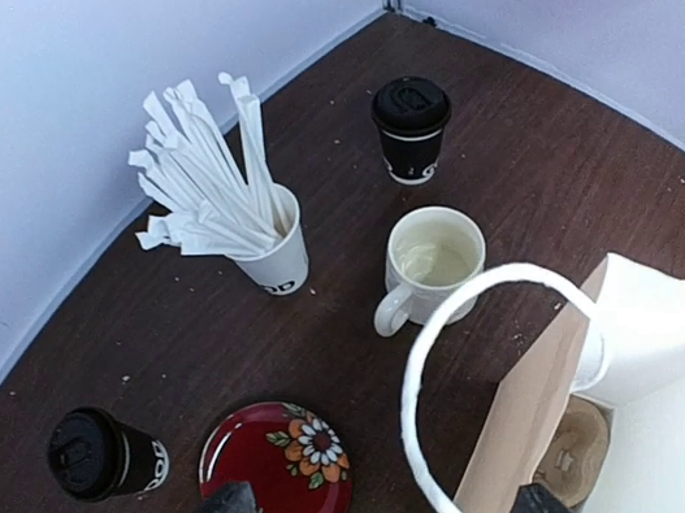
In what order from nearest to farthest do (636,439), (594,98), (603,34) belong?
(636,439) → (603,34) → (594,98)

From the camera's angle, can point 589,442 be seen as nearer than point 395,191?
Yes

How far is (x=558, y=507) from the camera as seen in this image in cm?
7.1

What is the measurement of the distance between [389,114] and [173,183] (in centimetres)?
23.3

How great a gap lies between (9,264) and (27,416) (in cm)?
20.3

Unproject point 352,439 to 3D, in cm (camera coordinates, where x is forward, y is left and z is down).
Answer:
(40.5, -0.8, 18.0)

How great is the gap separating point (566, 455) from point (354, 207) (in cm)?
36.8

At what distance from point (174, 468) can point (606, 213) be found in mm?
595

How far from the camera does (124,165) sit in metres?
0.563

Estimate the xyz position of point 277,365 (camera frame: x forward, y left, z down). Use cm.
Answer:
(45.3, 7.0, 11.5)

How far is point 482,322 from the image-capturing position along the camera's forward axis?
17.42 inches

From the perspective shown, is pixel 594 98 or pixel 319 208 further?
pixel 594 98

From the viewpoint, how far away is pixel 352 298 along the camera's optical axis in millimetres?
479

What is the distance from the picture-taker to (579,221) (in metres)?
0.485

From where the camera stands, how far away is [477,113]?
1.935 feet

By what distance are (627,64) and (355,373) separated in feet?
2.055

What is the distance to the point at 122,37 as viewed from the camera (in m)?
0.454

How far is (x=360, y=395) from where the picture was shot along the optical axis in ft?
1.396

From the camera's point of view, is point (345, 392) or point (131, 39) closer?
point (345, 392)

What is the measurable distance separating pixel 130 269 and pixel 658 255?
684 millimetres

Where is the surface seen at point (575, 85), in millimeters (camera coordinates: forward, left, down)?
(651, -399, -307)

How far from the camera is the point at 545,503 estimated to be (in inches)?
2.88

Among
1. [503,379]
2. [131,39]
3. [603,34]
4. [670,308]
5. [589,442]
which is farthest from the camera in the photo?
[603,34]
